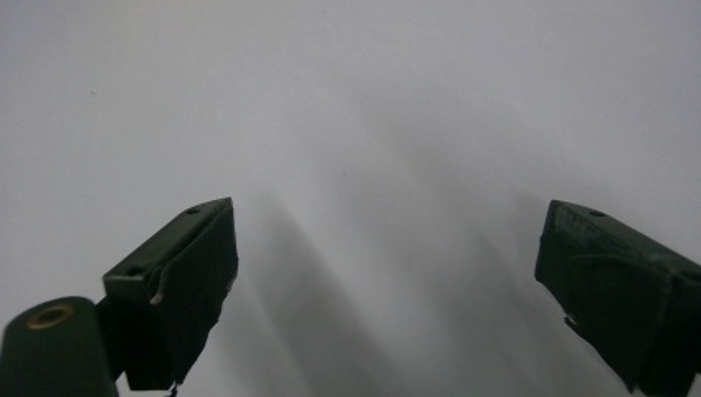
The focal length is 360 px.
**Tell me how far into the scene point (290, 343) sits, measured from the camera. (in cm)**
11.2 cm

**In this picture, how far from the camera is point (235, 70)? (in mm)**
159 mm

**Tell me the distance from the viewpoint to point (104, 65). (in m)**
0.170 m

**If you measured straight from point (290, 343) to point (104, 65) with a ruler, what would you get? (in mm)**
158 mm

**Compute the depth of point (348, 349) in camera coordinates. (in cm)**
10.9 cm

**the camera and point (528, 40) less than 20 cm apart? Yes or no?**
Yes

